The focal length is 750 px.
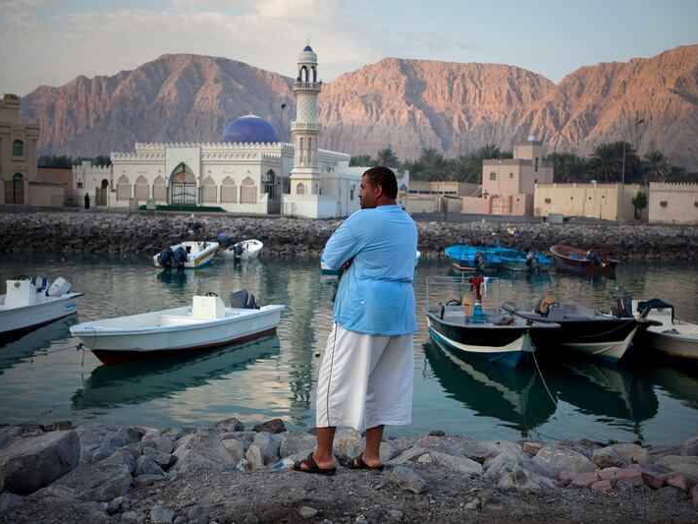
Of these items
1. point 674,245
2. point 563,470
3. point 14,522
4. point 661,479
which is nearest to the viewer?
point 14,522

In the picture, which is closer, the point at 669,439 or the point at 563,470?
the point at 563,470

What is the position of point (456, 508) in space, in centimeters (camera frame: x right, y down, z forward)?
(78, 179, 545)

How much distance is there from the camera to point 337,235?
18.5 ft

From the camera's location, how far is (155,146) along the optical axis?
60999mm

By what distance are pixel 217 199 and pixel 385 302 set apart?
5378cm

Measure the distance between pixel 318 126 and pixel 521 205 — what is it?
2641cm

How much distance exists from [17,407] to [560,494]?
33.0ft

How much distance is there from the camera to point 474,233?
164 feet

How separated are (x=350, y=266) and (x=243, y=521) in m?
1.98

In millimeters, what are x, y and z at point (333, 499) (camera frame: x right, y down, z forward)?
(-112, 1698, 5371)

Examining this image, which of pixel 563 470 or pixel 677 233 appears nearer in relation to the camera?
pixel 563 470

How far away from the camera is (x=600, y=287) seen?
3298 centimetres

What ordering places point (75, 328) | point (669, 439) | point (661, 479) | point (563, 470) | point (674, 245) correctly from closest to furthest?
point (661, 479), point (563, 470), point (669, 439), point (75, 328), point (674, 245)

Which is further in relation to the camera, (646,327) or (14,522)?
(646,327)

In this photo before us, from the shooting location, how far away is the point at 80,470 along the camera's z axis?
660cm

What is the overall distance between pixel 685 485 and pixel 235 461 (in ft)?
14.9

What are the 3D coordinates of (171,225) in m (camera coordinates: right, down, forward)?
(-11.03, -2.26, 46.68)

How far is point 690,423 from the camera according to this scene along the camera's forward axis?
1313cm

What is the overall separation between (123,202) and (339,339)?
58.8 meters

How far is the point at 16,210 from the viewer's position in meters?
54.5

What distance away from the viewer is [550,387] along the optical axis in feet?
50.1

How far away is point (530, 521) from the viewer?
5.25 meters
